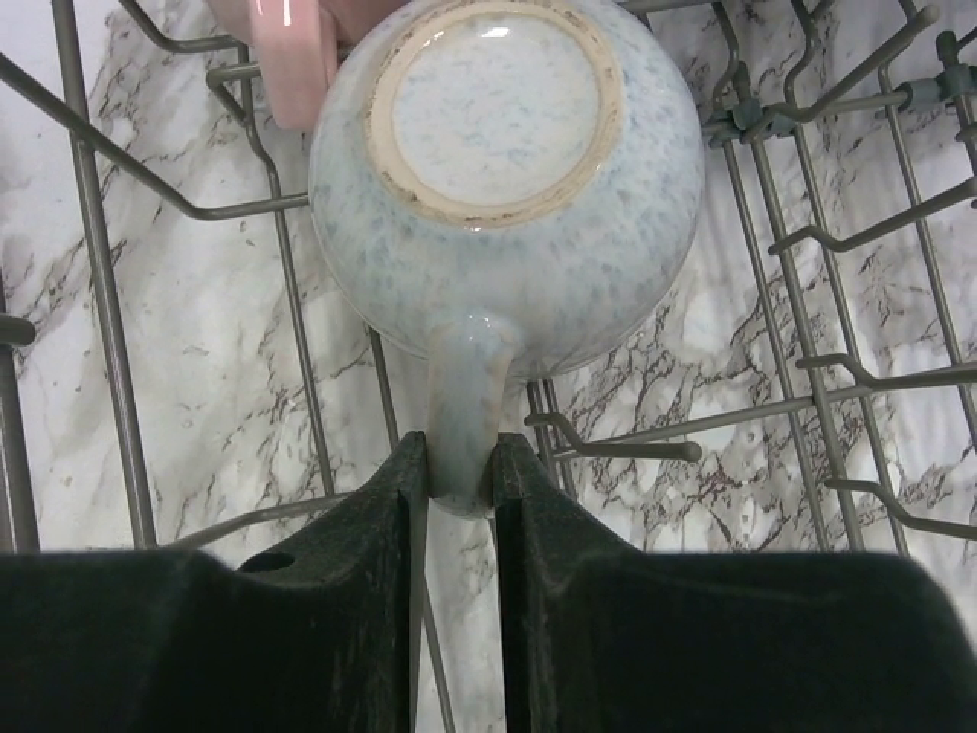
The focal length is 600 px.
Given that the handle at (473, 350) won't move, must the pink mug at (296, 37) go left or right to reach it? Right.
Which lateral side of the speckled grey mug at (507, 151), as seen in the photo, are the fingertips on? Left.
To get the speckled grey mug at (507, 151) onto the pink mug at (296, 37), is the required image direction down or up? Up.
Does the speckled grey mug at (507, 151) need to move down or up in the image so that it reaches the handle? Down.
